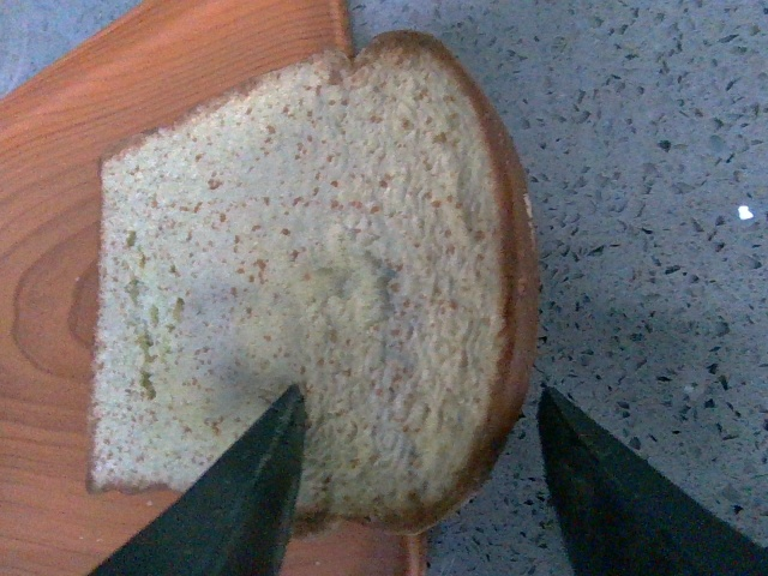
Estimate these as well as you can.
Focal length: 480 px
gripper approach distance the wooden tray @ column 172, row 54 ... 13 centimetres.
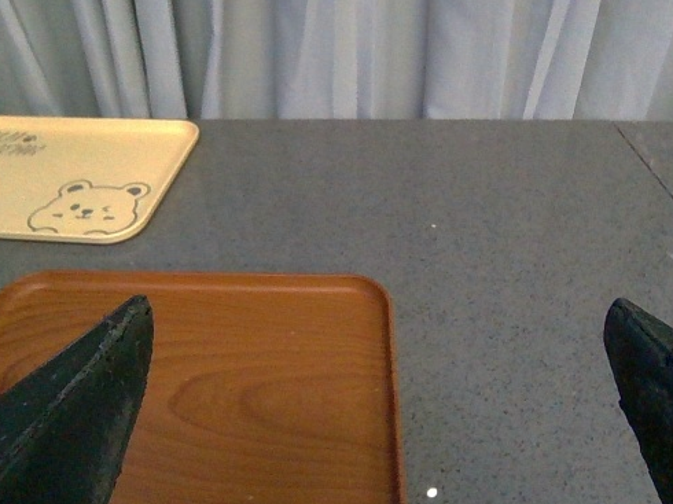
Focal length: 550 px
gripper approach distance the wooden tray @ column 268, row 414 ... 15 centimetres.
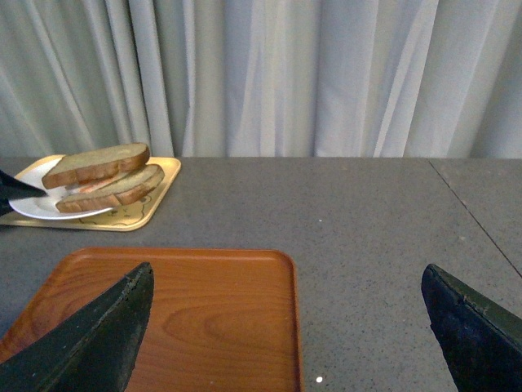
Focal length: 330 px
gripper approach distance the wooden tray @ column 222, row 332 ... 15 centimetres.
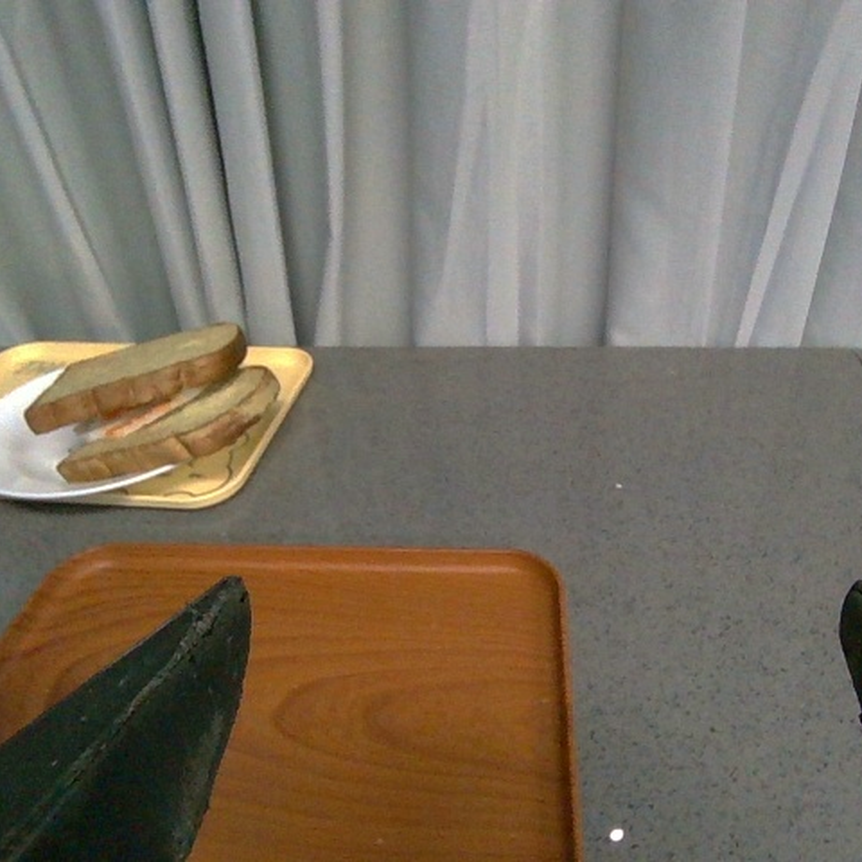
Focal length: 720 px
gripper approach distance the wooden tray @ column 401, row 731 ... 15 centimetres.
